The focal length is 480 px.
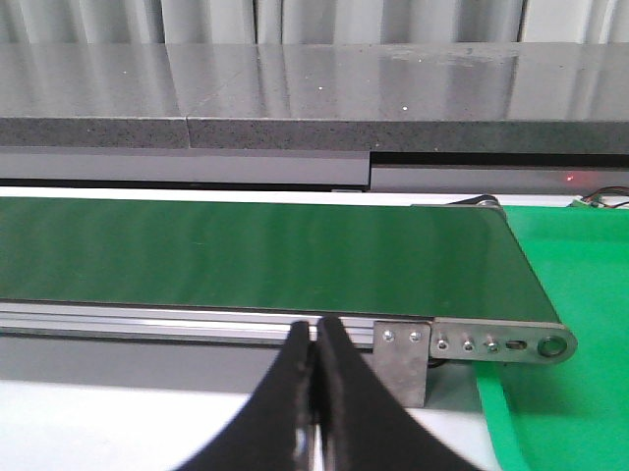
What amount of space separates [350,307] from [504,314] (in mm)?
93

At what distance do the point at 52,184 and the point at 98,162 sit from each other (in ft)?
0.269

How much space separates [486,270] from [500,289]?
0.023m

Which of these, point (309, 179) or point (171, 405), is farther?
point (309, 179)

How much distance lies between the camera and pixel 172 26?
1139mm

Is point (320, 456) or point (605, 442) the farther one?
point (605, 442)

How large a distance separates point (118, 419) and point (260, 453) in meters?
0.298

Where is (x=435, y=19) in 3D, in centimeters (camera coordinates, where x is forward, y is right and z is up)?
(107.2, 27.4, 45.1)

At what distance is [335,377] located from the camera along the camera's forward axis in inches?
3.38

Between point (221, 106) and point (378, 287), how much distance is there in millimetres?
403

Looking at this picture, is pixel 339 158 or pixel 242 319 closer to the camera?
pixel 242 319

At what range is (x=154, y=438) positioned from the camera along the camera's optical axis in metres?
0.306

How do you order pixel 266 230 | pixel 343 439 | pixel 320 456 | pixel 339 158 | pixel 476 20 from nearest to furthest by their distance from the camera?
pixel 343 439 → pixel 320 456 → pixel 266 230 → pixel 339 158 → pixel 476 20

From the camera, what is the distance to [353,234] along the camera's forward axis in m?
0.386

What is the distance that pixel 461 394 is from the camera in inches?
13.03

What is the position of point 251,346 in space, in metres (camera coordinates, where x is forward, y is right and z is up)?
(0.377, -0.047, -0.096)

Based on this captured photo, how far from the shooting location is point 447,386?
0.338 metres

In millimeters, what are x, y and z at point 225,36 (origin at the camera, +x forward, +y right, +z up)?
(1133, -199, 437)

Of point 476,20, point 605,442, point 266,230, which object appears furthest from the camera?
point 476,20

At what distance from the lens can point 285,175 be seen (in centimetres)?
62.4

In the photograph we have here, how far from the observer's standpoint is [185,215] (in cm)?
41.8

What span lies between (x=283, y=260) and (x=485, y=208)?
18.6 cm

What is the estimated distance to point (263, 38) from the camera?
44.27 inches
